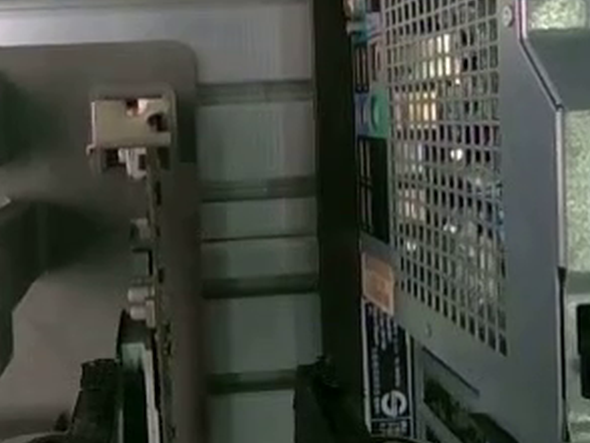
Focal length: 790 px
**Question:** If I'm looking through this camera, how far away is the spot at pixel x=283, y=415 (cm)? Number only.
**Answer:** 34.0

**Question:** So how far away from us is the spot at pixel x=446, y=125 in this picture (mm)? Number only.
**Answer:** 221

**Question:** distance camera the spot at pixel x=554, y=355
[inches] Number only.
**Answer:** 6.8

